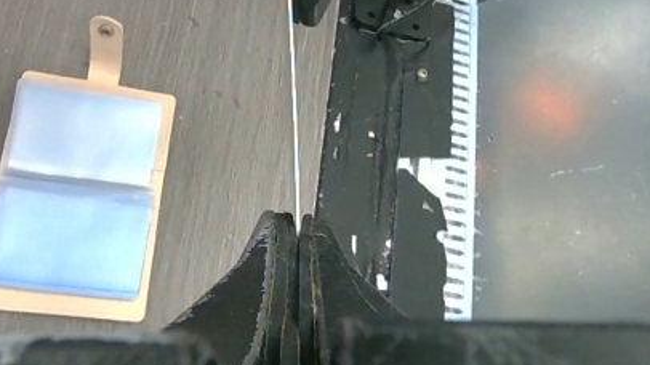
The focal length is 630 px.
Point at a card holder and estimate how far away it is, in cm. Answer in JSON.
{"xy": [68, 247], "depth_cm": 39.3}
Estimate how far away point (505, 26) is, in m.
0.570
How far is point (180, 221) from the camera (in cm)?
42.7
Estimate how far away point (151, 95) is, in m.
0.448
